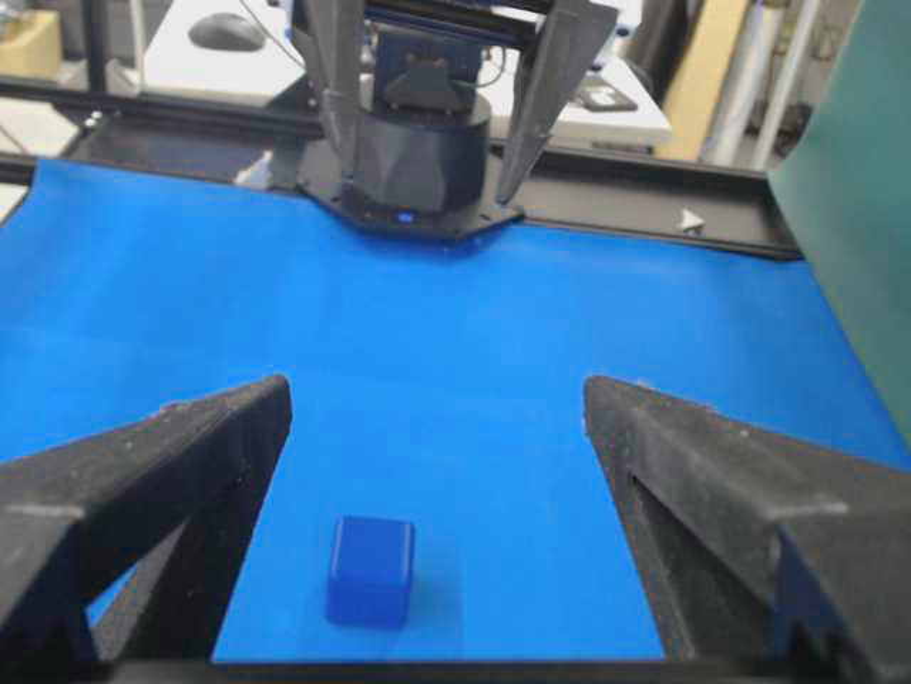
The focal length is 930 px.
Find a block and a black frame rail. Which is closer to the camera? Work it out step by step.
Block: at (370, 570), depth ~ 44.0 cm
Black frame rail: at (669, 235), depth ~ 82.4 cm
Depths: 44.0 < 82.4
Closer: block
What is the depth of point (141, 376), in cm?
57.9
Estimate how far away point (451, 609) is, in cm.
47.5
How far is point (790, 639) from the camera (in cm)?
9.4
